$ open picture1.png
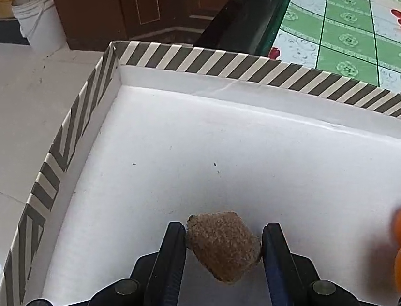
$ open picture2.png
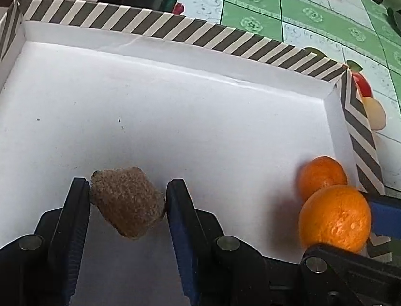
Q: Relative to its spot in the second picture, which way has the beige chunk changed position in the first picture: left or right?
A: Right
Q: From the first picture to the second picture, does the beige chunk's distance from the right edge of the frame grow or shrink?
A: Grow
